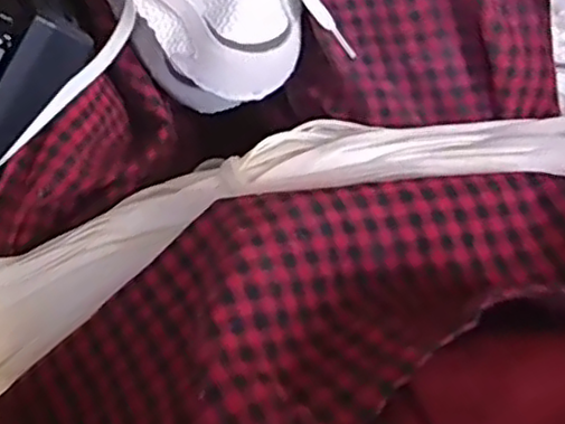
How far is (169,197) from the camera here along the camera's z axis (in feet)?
1.172

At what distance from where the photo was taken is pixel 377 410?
0.245 meters

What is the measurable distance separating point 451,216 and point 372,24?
0.118 m

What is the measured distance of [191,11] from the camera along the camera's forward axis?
364 mm

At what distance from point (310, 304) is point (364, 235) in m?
0.040

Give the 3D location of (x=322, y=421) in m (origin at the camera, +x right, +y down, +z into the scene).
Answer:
(0.011, 0.063, 0.246)

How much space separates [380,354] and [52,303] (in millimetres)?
157

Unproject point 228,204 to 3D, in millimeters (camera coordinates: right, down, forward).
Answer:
(-24, -4, 314)

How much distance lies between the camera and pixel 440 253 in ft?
1.051

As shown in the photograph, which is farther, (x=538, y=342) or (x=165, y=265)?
(x=165, y=265)

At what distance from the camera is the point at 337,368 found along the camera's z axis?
0.870ft

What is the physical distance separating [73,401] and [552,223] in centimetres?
21.0

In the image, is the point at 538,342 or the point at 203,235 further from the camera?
the point at 203,235

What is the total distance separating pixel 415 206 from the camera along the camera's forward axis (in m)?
0.322

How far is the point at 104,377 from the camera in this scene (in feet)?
0.971

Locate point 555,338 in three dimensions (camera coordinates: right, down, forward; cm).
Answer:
(9.0, 4.0, 27.6)

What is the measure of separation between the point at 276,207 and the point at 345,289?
0.135 ft

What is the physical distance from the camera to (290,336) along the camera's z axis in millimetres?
279

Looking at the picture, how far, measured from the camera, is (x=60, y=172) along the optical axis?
0.346 meters

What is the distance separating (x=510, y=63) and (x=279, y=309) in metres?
0.181
